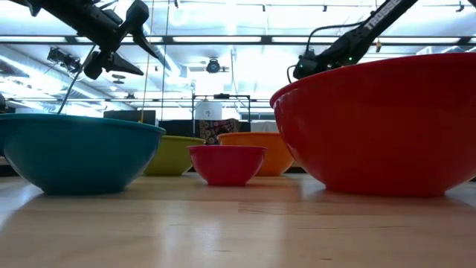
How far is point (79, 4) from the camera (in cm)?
42.7
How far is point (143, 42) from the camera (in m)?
0.50
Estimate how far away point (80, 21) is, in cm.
43.5
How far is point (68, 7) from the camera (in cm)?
41.8
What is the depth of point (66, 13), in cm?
42.2
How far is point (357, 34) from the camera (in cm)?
55.5
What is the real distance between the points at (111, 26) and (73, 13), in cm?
6.2
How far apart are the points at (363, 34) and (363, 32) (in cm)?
0.6
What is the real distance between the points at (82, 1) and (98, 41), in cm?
6.8
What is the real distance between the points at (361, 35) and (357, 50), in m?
0.03
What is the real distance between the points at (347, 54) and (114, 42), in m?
0.51
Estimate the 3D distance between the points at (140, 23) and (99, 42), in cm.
9.1
